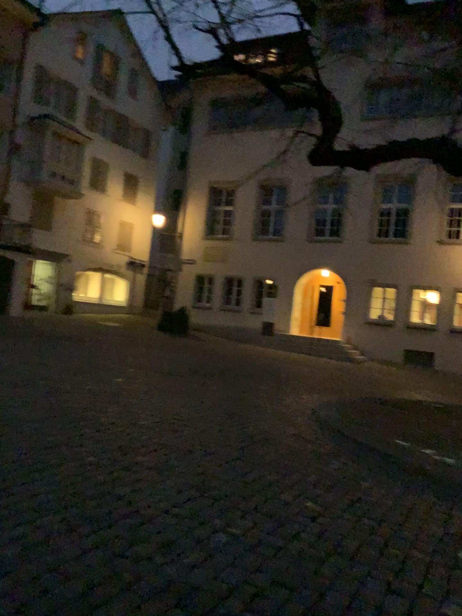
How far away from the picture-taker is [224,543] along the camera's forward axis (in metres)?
2.77

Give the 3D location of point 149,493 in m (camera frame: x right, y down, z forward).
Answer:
(-0.53, 1.26, 3.36)

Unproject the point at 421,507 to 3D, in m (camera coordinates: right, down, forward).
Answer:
(1.35, 1.46, 3.62)

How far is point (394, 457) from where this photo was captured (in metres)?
4.90

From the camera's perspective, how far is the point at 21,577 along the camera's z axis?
2262 mm

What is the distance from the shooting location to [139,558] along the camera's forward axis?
253 centimetres

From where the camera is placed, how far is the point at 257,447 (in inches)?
188

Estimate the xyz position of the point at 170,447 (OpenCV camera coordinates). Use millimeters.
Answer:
(-514, 1268, 4445)

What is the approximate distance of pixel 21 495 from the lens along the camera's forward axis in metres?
3.12

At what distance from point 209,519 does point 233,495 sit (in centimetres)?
46

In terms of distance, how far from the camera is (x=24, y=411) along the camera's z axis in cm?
497

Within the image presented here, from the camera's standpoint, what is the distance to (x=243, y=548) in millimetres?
2740

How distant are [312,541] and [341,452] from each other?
210cm

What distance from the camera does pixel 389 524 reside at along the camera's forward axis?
10.7 ft
